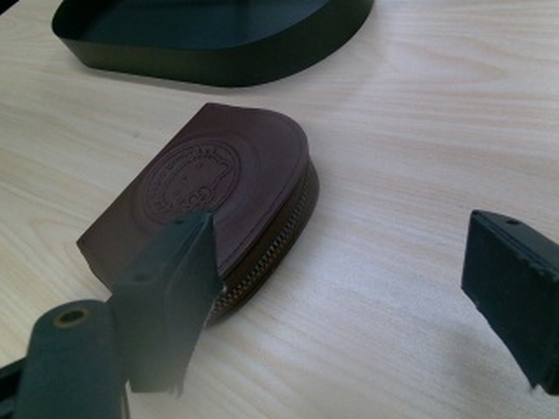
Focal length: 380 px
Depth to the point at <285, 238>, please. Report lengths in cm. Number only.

16

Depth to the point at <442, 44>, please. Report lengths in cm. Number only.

21

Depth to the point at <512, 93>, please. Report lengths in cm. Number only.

17

